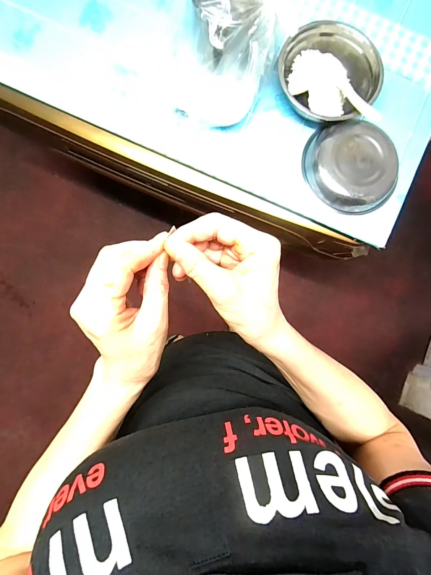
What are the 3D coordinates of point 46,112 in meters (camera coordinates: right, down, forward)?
(-0.336, -0.346, 0.584)

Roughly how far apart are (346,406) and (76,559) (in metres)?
0.250

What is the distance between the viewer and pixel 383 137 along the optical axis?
0.539 m

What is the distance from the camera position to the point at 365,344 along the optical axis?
132.2 cm

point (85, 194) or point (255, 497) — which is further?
point (85, 194)

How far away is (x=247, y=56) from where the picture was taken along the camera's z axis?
0.467 meters

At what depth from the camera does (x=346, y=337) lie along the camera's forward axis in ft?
4.368

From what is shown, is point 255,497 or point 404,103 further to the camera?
point 404,103

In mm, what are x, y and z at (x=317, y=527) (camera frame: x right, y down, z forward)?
(56, 131, 161)

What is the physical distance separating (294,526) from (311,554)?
15mm

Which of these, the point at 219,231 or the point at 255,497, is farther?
the point at 219,231

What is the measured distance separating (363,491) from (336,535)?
4.3 centimetres

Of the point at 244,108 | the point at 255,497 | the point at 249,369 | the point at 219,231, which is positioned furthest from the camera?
the point at 244,108

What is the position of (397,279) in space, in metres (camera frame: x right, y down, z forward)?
(0.807, -0.036, 1.305)

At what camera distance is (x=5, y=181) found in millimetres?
1306

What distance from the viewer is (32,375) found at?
1.261 m

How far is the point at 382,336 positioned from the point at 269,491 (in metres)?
1.350

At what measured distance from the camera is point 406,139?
57.2 centimetres

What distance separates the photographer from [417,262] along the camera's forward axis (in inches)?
51.24

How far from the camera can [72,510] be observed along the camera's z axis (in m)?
0.181

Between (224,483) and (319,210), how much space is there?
0.511m

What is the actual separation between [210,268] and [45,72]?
1.967 ft

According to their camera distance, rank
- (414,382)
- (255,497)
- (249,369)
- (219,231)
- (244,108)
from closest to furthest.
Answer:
1. (255,497)
2. (219,231)
3. (249,369)
4. (244,108)
5. (414,382)
